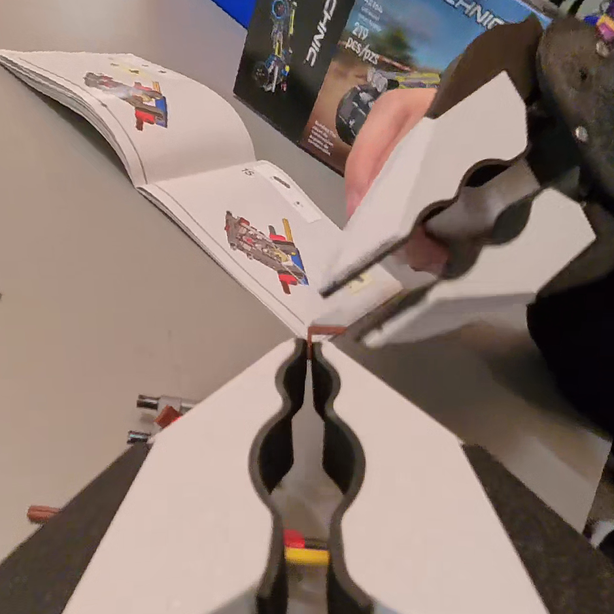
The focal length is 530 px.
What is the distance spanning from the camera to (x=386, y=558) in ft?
0.229

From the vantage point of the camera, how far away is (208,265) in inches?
11.25

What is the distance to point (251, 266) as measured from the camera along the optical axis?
0.979 feet

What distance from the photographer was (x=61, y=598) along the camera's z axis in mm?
64

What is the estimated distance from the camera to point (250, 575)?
0.219 ft

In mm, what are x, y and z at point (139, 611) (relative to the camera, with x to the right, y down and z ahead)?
(-22, 39, 62)

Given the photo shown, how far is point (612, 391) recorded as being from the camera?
0.308 metres

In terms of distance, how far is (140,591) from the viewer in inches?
2.54

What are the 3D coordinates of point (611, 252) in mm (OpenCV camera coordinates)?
(111, -18, 198)

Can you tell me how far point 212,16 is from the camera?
545mm

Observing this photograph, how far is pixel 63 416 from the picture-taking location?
19.0cm

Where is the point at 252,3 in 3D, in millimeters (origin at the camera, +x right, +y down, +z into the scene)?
(-50, -270, 547)
